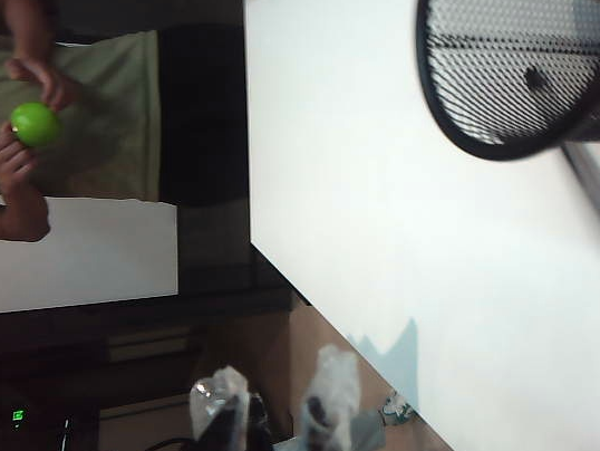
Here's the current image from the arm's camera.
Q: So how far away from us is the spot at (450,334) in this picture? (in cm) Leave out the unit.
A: 35
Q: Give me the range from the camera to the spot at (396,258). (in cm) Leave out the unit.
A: 41
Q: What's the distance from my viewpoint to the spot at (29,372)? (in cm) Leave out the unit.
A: 329
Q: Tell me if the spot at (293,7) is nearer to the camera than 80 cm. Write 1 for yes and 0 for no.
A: 1
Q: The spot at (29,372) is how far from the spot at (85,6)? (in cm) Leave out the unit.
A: 223
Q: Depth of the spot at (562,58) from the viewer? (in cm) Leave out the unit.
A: 19
